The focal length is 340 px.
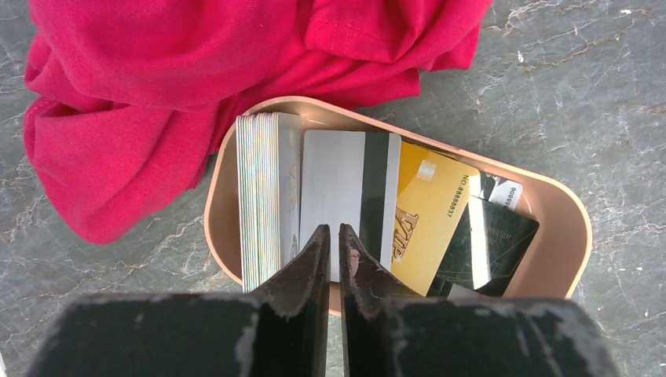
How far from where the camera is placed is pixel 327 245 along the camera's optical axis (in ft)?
0.39

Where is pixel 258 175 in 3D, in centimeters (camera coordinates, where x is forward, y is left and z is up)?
(15.0, 3.5, 0.6)

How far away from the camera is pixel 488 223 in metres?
0.20

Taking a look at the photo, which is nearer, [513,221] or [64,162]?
[64,162]

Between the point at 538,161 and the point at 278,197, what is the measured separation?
0.509 ft

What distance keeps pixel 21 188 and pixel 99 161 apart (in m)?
0.11

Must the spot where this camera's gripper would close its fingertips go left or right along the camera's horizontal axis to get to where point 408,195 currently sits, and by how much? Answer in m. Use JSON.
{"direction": "right", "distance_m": 0.041}

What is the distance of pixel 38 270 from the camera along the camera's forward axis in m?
0.22

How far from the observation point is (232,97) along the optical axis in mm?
166

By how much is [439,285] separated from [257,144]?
13.6 cm

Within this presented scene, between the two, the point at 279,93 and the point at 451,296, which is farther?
the point at 451,296

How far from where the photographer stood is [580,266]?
6.61 inches

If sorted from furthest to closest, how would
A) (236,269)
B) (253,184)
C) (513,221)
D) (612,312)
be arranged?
1. (612,312)
2. (513,221)
3. (236,269)
4. (253,184)

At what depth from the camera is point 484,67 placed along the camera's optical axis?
7.55 inches

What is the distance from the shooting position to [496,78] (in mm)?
193

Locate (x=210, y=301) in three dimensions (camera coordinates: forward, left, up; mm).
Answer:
(34, 13, -11)

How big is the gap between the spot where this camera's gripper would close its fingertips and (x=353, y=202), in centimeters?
4.1

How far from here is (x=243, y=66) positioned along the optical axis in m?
0.13

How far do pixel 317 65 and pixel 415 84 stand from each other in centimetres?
5.3

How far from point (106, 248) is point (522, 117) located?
0.27m

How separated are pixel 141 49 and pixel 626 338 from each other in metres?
0.31

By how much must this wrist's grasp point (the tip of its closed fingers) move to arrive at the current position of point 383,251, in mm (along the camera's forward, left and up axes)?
(37, -27, -15)

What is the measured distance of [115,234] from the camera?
18.2 centimetres

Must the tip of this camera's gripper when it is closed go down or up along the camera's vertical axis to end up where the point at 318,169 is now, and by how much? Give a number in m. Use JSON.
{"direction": "up", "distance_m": 0.030}

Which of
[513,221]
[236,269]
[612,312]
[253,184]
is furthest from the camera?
[612,312]

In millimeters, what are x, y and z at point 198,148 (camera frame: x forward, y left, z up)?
(160, 66, 20)

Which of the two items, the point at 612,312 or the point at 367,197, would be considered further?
the point at 612,312
